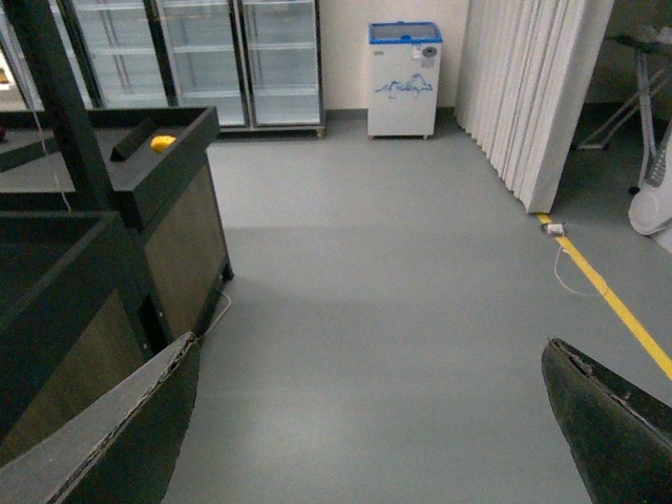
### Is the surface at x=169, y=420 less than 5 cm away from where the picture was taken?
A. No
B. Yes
A

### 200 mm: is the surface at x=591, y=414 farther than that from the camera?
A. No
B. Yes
A

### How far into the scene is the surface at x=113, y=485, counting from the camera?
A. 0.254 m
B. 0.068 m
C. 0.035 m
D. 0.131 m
B

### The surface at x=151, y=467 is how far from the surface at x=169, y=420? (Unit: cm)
0.9 cm

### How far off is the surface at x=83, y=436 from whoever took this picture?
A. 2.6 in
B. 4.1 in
A

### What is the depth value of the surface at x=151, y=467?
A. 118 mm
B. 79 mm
B

